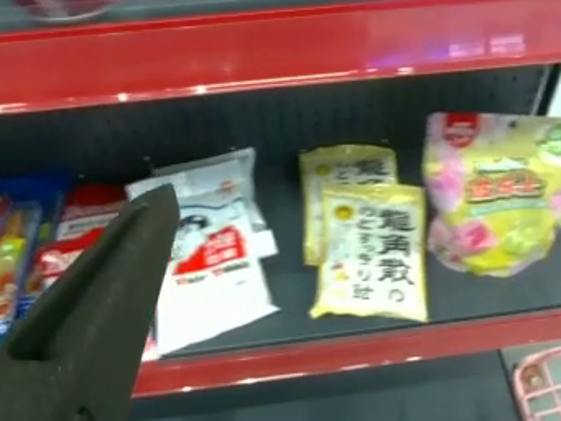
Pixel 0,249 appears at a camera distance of 71.3 cm.
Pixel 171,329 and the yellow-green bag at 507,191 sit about 40.7 cm from each other.
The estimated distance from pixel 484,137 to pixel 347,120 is 24.5 cm.
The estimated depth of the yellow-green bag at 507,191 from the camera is 56.6 cm.
